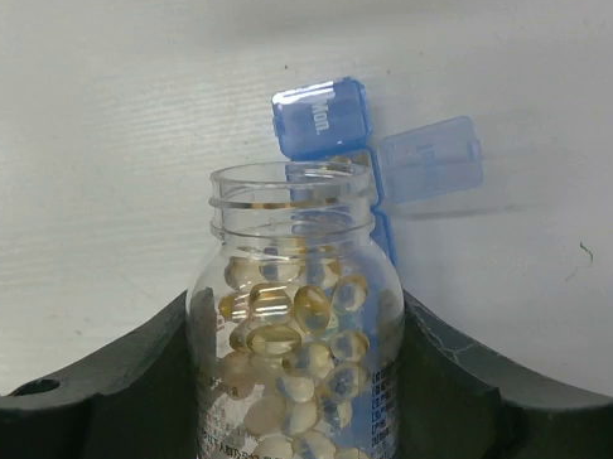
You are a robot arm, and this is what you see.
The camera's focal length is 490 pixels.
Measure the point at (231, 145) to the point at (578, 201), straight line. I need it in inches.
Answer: 6.2 in.
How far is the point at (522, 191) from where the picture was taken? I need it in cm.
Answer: 21.9 cm.
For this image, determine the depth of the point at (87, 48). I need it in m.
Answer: 0.242 m.
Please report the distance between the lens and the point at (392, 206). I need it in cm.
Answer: 22.4 cm.
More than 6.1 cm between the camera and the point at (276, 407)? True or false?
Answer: True.
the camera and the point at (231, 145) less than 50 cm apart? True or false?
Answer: True.
